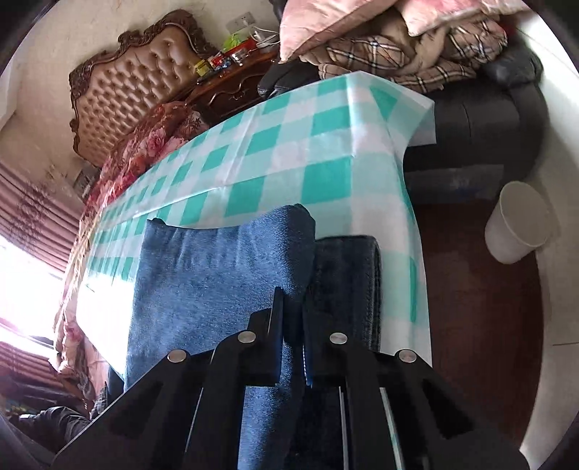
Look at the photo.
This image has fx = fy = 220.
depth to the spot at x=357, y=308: 13.7 cm
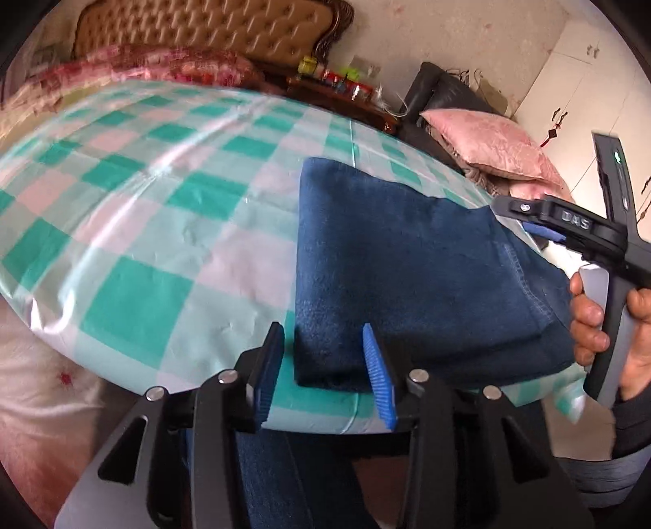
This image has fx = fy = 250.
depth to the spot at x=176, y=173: 18.9 cm
